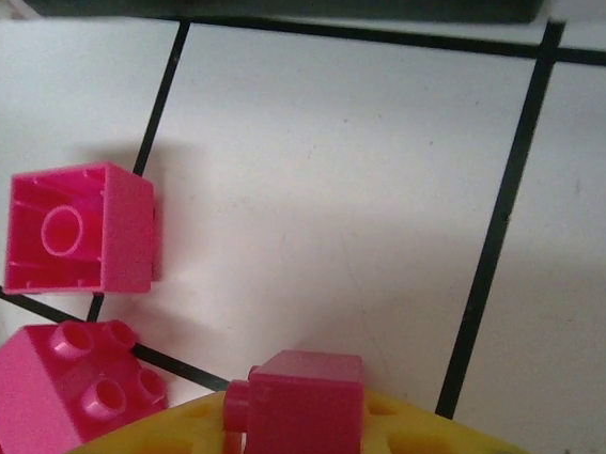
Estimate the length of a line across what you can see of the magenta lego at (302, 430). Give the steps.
True span: about 2.4 cm
Edge pixels: (225, 429), (362, 432)
Span in the image = sqrt((362 - 225)^2 + (432 - 429)^2) = 137 px
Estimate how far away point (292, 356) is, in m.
0.095
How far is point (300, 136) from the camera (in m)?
0.113
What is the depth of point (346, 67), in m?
0.111
